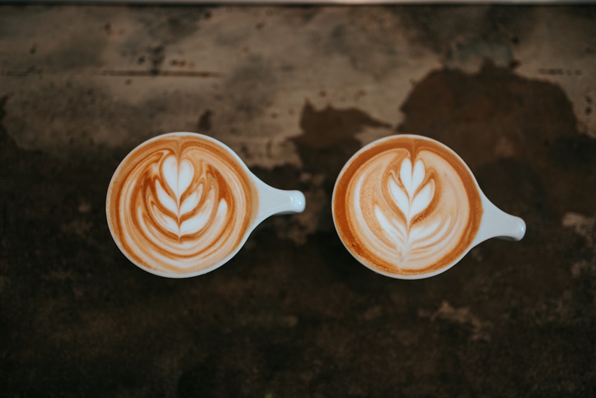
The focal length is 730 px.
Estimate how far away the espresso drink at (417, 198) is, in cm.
47.4
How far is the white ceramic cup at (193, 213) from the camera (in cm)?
47.2
